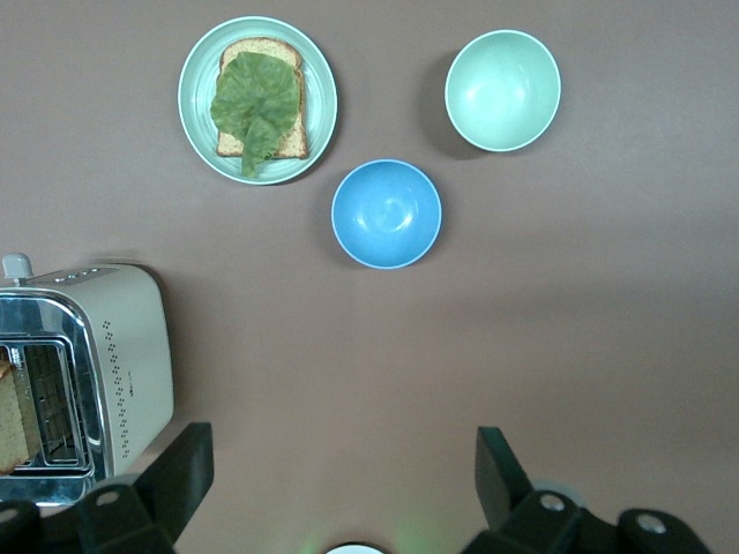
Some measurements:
Which of these two is further from the camera: point (98, 397), point (352, 394)?
Of point (98, 397) and point (352, 394), the camera is farther from point (352, 394).
Please tell me the depth of the table @ (342, 444) as seen from the camera. I need it in centimeters.
From the lens, the table @ (342, 444) is about 67.4 cm away.
Check which of point (110, 276) and point (569, 314) is farther from the camera.
Comparing how far point (110, 276) and point (569, 314) are from the camera, the farther is point (569, 314).
Guess how far point (510, 276) is from the lens. I need it in centimeters.
Measured from the camera, point (510, 276) is 61.9 cm away.
Distance of point (326, 239) from the lens in centimeters?
Along the camera's viewing axis, point (326, 239) is 61.4 cm out.
